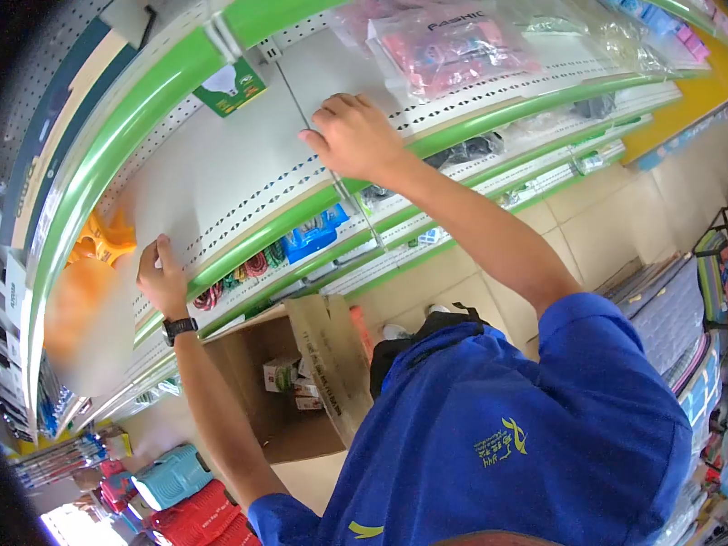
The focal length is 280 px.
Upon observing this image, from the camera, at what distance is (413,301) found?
1.64m

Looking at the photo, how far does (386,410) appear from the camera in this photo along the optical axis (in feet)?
1.28

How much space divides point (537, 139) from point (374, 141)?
0.67 m

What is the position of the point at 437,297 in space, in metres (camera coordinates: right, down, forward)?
(0.455, 0.151, 1.698)

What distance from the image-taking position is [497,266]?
30.7cm

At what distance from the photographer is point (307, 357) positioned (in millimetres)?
667

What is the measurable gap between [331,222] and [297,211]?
0.29 m

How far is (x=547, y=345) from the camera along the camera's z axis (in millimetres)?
238

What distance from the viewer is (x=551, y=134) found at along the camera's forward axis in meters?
0.64

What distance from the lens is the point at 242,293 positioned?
746 millimetres

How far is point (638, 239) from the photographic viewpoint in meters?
1.71

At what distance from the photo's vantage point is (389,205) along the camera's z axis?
26.93 inches

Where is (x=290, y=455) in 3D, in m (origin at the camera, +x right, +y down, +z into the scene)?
(-0.340, 0.777, 0.995)

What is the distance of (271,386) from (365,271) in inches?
29.92

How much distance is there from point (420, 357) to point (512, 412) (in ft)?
1.10

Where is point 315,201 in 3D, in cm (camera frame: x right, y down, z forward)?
(-6.7, -9.6, 36.9)
